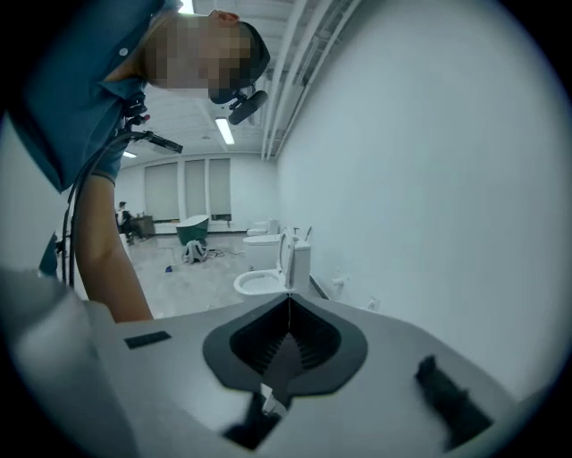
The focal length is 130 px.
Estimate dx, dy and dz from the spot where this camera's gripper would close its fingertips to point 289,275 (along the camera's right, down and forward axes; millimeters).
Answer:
(8, 251, 796)

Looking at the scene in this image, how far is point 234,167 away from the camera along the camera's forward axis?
4033 mm

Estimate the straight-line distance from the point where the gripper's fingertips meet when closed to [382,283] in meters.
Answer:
0.78

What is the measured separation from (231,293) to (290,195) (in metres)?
1.93

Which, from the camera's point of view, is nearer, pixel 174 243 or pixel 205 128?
pixel 205 128

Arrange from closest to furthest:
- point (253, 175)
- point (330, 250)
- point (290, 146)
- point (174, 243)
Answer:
point (330, 250) → point (290, 146) → point (174, 243) → point (253, 175)

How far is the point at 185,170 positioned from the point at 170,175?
590 mm

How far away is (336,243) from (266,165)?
4.00 m

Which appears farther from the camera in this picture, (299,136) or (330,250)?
(299,136)

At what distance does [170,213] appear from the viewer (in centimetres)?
381.7

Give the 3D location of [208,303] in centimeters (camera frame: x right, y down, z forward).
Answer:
(-81.0, 73.7, 115.8)

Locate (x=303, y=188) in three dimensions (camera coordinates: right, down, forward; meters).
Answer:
(0.205, -0.600, 1.861)

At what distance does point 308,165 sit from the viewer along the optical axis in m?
1.63

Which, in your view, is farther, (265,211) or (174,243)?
(265,211)

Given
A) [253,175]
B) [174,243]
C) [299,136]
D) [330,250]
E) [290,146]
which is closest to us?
[330,250]

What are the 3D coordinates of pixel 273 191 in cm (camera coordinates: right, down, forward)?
(-49.5, -128.2, 436.1)

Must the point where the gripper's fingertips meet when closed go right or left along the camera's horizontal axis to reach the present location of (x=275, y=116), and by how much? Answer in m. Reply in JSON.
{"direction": "left", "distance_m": 0.216}

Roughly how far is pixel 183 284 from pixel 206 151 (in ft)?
13.66

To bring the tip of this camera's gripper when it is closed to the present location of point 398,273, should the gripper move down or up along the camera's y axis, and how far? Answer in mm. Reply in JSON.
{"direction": "down", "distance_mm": 154}

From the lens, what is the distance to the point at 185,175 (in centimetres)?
379.9

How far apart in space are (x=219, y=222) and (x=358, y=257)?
4422mm

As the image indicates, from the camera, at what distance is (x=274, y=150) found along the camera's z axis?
146.36 inches

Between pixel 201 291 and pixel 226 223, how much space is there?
3273mm

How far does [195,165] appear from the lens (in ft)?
12.50

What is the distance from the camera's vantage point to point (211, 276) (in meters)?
1.67

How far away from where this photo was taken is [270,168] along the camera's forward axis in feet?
13.86

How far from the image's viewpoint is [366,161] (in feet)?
2.36
